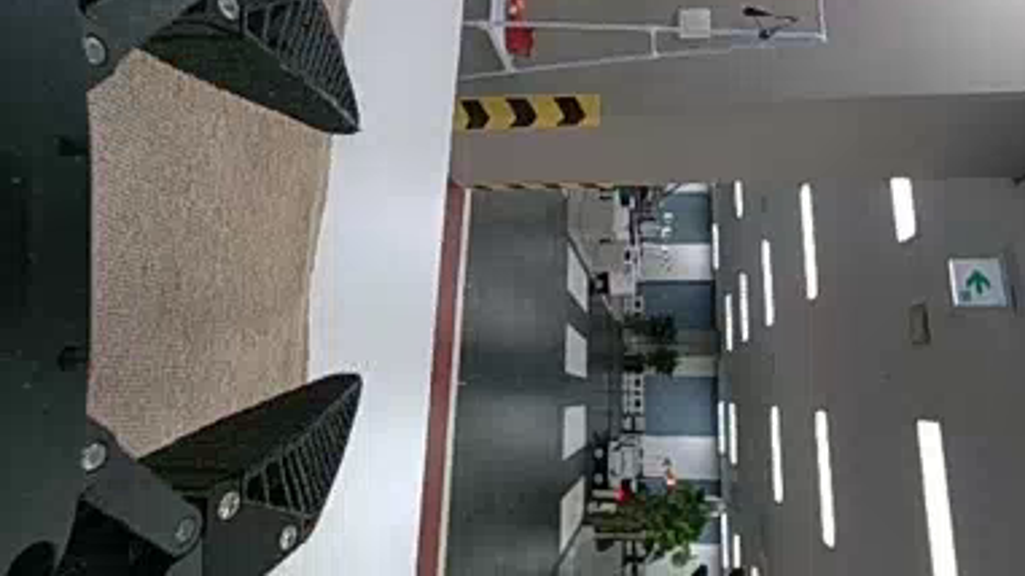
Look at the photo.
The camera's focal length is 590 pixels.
Operator: distance from camera to the small white label located at <980, 289>? [metres] A rough figure will do.
Robot: 2.7 meters.
Operator: Is the small white label located at <980, 289>'s width bigger than 0.1 meters?
Robot: Yes.
